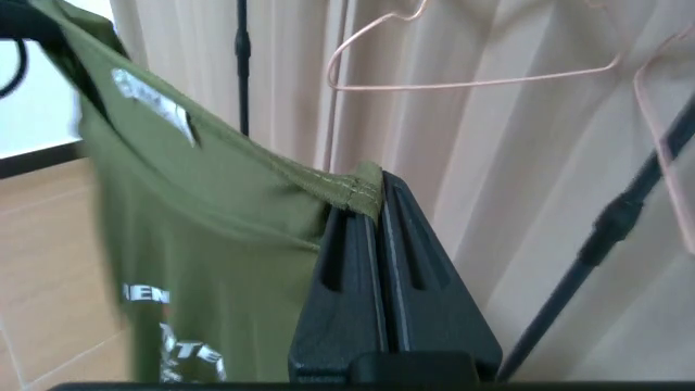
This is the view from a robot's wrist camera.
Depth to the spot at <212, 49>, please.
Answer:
Depth: 95.8 centimeters.
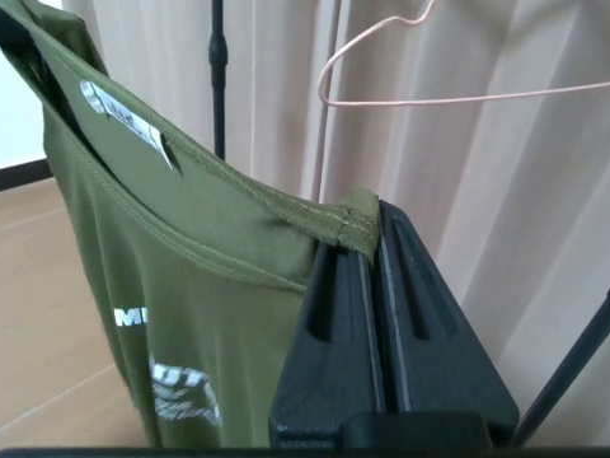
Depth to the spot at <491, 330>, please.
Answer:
Depth: 78.0 centimeters.
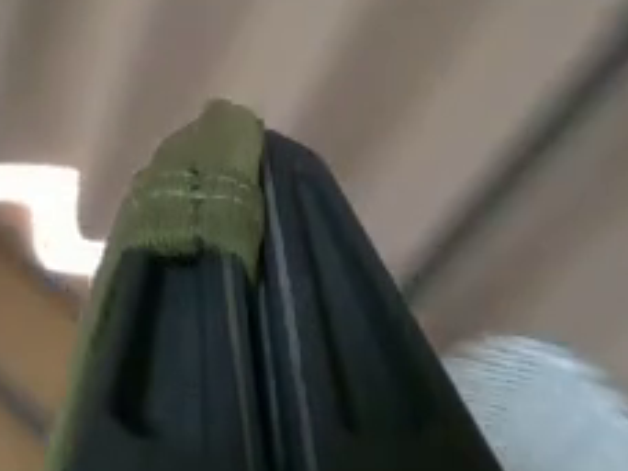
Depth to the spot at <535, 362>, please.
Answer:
Depth: 82.0 centimeters.
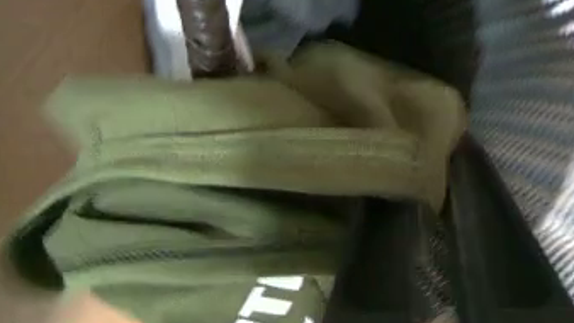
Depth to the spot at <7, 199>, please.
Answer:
Depth: 60.3 centimeters.
